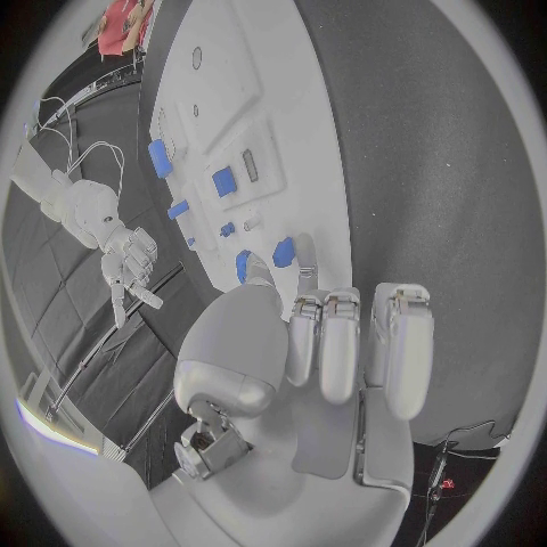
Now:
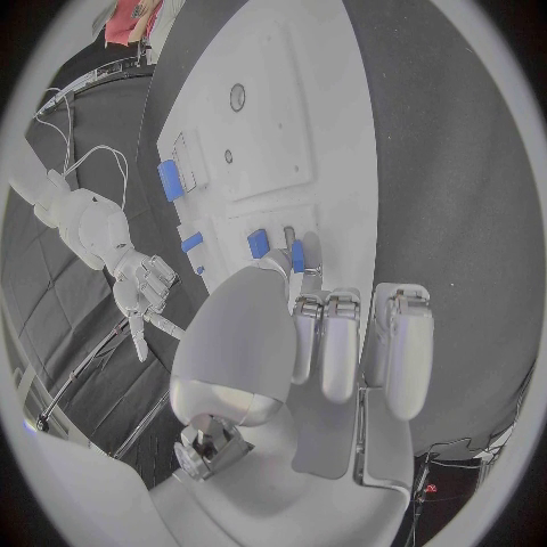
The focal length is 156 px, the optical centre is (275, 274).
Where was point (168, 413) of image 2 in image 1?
[175, 403]
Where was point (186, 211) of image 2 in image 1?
[176, 185]
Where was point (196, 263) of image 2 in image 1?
[187, 235]
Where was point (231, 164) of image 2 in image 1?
[198, 116]
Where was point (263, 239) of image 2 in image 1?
[228, 176]
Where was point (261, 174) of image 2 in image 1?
[219, 112]
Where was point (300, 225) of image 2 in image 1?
[255, 144]
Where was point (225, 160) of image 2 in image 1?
[193, 115]
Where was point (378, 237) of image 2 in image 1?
[340, 128]
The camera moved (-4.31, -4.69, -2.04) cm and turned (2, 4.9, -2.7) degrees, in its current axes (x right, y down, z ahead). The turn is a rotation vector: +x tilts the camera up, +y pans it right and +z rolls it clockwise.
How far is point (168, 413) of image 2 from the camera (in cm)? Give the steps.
In image 1: (175, 403)
Lens distortion: too large to triangulate
Estimated depth ≈ 70.0 cm
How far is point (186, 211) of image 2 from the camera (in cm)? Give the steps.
In image 1: (176, 185)
Lens distortion: too large to triangulate
Estimated depth ≈ 28.2 cm
